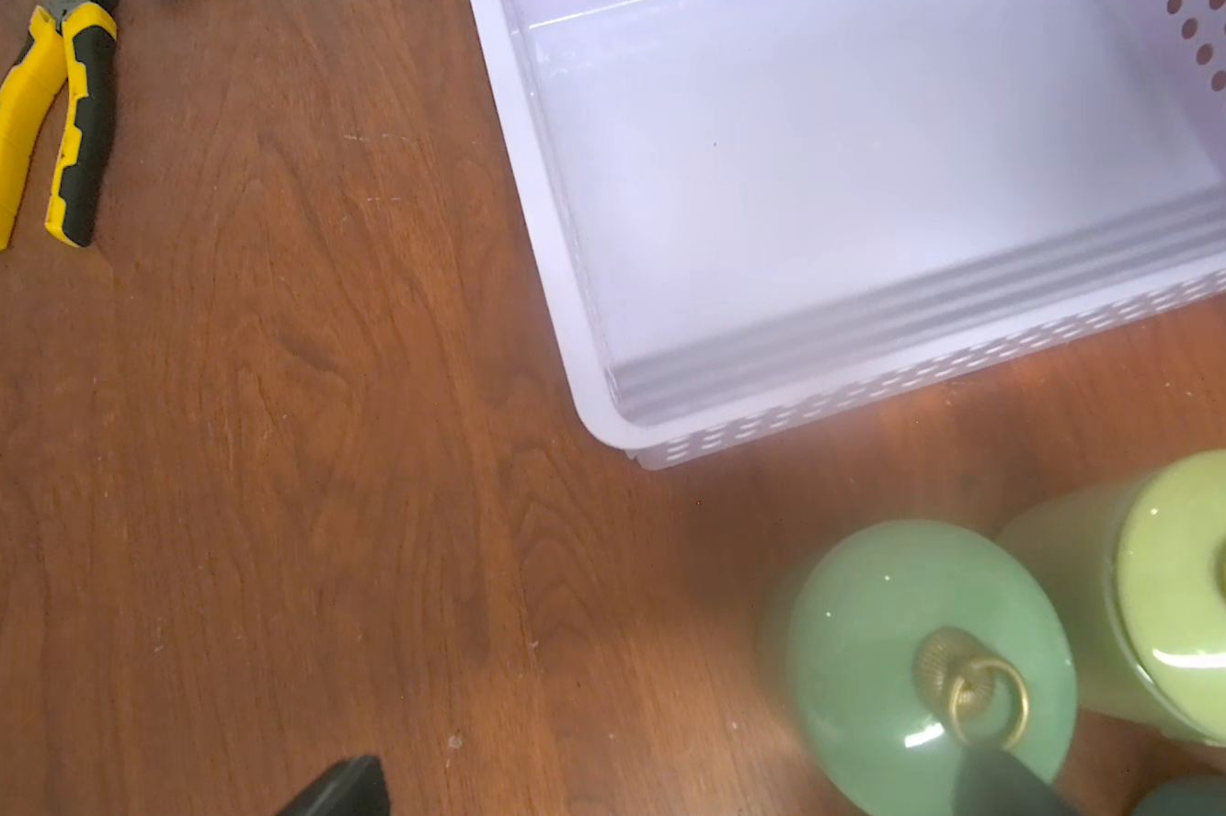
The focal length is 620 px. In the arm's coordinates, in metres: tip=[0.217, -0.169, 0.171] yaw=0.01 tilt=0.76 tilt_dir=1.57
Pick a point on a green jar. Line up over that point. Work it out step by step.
Green jar: pixel (920, 598)
Where the gripper would land: (674, 678)
Error right in the image ≈ 0.066 m
Error up in the image ≈ 0.026 m
Image right, in the arm's axes = (cos(yaw), sin(yaw)) = (cos(0.01), sin(0.01)) = (1.000, 0.010)
Image up, in the arm's axes = (-sin(yaw), cos(yaw)) = (-0.010, 1.000)
Move = error right × image right + error up × image up = 0.066 × (1.000, 0.010) + 0.026 × (-0.010, 1.000) = (0.066, 0.027) m
New position = tip + move = (0.217, -0.169) + (0.066, 0.027) = (0.283, -0.142) m
Length of the move = √(0.066² + 0.027²) = 0.071 m
Lined up before moving (within 0.02 m)? 0.071 ≥ 0.02, so no
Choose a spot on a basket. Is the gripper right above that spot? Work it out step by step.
Basket: pixel (913, 116)
Where the gripper would land: (674, 678)
Error right in the image ≈ 0.121 m
Error up in the image ≈ 0.249 m
Image right, in the arm's axes = (cos(yaw), sin(yaw)) = (cos(0.01), sin(0.01)) = (1.000, 0.010)
Image up, in the arm's axes = (-sin(yaw), cos(yaw)) = (-0.010, 1.000)
Move = error right × image right + error up × image up = 0.121 × (1.000, 0.010) + 0.249 × (-0.010, 1.000) = (0.119, 0.250) m
New position = tip + move = (0.217, -0.169) + (0.119, 0.250) = (0.336, 0.081) m
Length of the move = √(0.119² + 0.250²) = 0.277 m
Lined up (within 0.02 m)? 0.277 ≥ 0.02, so no
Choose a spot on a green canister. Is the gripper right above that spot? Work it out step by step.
Green canister: pixel (1214, 572)
Where the gripper would land: (674, 678)
Error right in the image ≈ 0.147 m
Error up in the image ≈ 0.033 m
Image right, in the arm's axes = (cos(yaw), sin(yaw)) = (cos(0.01), sin(0.01)) = (1.000, 0.010)
Image up, in the arm's axes = (-sin(yaw), cos(yaw)) = (-0.010, 1.000)
Move = error right × image right + error up × image up = 0.147 × (1.000, 0.010) + 0.033 × (-0.010, 1.000) = (0.147, 0.034) m
New position = tip + move = (0.217, -0.169) + (0.147, 0.034) = (0.364, -0.135) m
Length of the move = √(0.147² + 0.034²) = 0.151 m
Lined up (within 0.02 m)? 0.151 ≥ 0.02, so no
